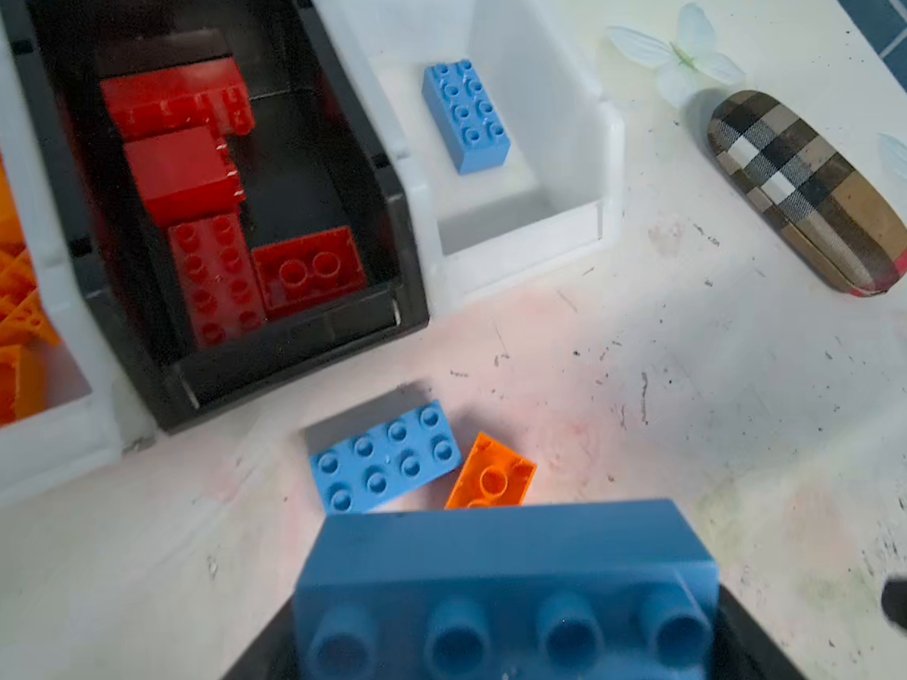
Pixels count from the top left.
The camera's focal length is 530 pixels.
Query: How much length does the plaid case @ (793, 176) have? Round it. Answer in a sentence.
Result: That's around 16cm.
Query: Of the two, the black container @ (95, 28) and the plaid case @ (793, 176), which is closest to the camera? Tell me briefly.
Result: Looks like the black container.
